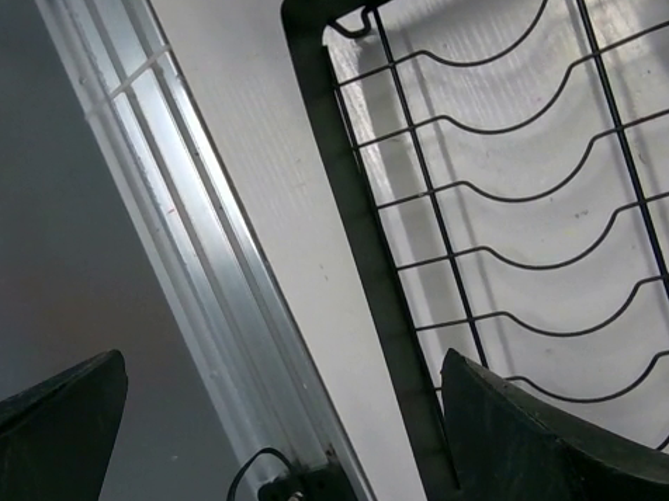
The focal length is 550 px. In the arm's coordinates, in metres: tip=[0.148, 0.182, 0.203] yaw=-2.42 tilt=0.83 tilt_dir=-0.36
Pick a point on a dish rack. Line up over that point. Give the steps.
Dish rack: at (531, 164)
Going straight down, the gripper lands at: (441, 283)
Error right in the picture ≈ 0.043 m
Error up in the picture ≈ 0.063 m
Picture right, in the arm's axes = (cos(yaw), sin(yaw)) = (cos(-2.42), sin(-2.42)) = (-0.751, -0.661)
Picture up, in the arm's axes = (-sin(yaw), cos(yaw)) = (0.661, -0.751)
Move = error right × picture right + error up × picture up = 0.043 × (-0.751, -0.661) + 0.063 × (0.661, -0.751) = (0.009, -0.076) m
Goal = tip + move = (0.148, 0.182) + (0.009, -0.076) = (0.157, 0.106) m
Length of the move = √(0.009² + (-0.076)²) = 0.077 m
Lined up before the move (within 0.02 m)? 0.077 ≥ 0.02, so no
